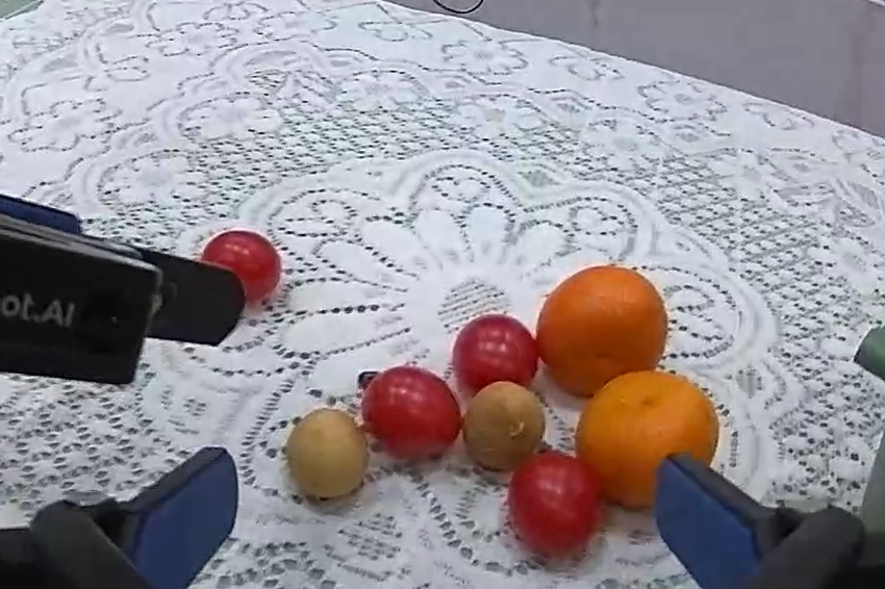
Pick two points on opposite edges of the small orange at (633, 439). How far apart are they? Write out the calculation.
Real size ≈ 4.2 cm
Opposite edges: (593, 470), (700, 390)
Size in pixels = sqrt((700 - 593)^2 + (470 - 390)^2) = 134 px
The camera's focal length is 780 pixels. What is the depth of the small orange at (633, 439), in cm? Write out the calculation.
Depth = focal length * real size / size in pixels = 780 * 4.2 / 134 = 24.4 cm
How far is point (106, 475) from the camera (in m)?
0.230
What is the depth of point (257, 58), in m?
0.487
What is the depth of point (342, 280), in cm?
31.7
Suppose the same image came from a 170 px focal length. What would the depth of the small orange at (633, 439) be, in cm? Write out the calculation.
Depth = focal length * real size / size in pixels = 170 * 4.2 / 134 = 5.3 cm
